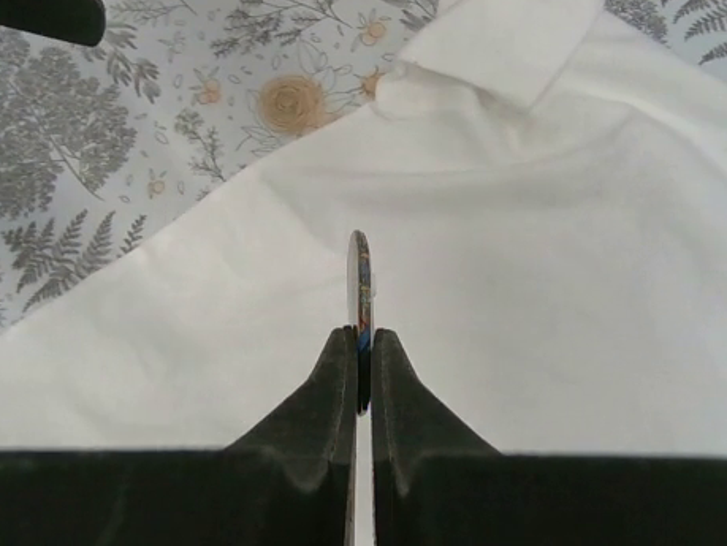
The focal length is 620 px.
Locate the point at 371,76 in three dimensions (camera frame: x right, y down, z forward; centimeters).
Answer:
(0.5, -11.9, 37.5)

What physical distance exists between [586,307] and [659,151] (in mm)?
97

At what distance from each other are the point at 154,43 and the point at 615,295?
0.318m

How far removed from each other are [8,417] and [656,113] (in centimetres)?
39.8

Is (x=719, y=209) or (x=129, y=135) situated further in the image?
(x=129, y=135)

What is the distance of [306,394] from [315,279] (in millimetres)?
247

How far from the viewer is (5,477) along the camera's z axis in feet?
0.110

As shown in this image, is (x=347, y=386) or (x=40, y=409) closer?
(x=347, y=386)

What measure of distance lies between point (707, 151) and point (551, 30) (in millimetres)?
108

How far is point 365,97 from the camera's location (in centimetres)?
37.3

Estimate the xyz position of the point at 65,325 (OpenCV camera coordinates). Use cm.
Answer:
(-17.0, 3.0, 35.6)

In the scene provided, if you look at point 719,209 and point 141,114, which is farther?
point 141,114

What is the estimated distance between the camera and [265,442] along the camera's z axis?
8.1 centimetres

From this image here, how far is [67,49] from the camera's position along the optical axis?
0.402 m

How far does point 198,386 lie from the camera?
1.119 ft

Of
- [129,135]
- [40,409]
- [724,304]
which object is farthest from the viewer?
[129,135]

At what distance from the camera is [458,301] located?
33.8 cm

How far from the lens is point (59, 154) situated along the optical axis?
38.4 centimetres

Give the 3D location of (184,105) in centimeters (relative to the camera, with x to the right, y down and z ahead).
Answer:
(-11.0, -10.4, 38.4)

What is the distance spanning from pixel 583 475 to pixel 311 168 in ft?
1.110

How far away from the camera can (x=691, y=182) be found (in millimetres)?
334

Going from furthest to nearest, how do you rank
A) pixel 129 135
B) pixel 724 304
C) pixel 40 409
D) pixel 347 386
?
pixel 129 135
pixel 40 409
pixel 724 304
pixel 347 386

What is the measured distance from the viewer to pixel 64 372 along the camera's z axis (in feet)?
1.148
